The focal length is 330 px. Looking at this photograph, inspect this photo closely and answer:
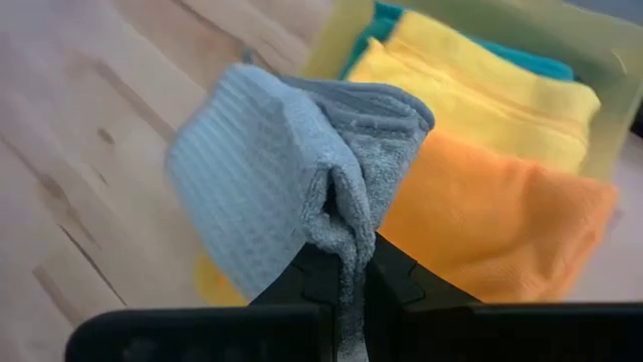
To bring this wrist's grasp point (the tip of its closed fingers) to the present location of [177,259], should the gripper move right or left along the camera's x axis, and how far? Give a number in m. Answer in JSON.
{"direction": "left", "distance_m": 0.127}

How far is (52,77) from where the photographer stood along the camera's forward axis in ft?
1.05

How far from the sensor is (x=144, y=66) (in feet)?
1.01

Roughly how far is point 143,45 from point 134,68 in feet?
0.08

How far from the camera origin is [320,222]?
0.09 m

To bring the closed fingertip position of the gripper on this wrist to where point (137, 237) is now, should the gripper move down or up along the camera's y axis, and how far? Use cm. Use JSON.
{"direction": "down", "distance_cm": 3.0}

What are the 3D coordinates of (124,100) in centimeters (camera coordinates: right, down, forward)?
(-18.3, -7.6, 30.5)

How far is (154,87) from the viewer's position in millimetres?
303

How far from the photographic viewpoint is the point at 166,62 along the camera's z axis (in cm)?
30.6

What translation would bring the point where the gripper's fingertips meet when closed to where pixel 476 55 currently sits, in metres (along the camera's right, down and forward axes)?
(0.105, -0.110, 0.128)

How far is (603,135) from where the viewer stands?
0.24 metres

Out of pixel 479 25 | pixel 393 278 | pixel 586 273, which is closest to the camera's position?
pixel 393 278

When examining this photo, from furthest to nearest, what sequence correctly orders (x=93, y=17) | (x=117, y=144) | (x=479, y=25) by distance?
1. (x=93, y=17)
2. (x=117, y=144)
3. (x=479, y=25)

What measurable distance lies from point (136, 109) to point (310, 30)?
176mm

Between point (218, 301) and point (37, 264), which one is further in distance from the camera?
point (37, 264)

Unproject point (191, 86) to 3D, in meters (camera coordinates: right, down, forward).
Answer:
(-0.117, -0.086, 0.297)

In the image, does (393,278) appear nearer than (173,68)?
Yes

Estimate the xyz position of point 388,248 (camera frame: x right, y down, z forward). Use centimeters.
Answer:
(1.8, 1.7, 8.3)

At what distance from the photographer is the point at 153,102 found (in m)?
0.30

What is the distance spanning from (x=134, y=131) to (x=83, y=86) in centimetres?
7.6

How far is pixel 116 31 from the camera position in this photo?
1.053 ft

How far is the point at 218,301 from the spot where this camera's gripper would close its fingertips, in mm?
187

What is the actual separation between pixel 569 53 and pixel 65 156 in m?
0.44

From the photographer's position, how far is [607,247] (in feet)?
0.74

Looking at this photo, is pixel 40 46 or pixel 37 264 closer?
pixel 37 264

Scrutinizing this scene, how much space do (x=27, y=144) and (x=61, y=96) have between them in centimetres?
5.6

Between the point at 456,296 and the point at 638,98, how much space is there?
0.28m
